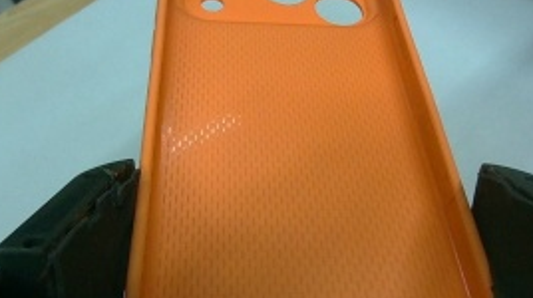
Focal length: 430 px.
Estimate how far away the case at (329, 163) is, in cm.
9.5
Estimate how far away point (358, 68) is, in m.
0.121
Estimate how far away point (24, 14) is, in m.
0.394
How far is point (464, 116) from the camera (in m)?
0.243
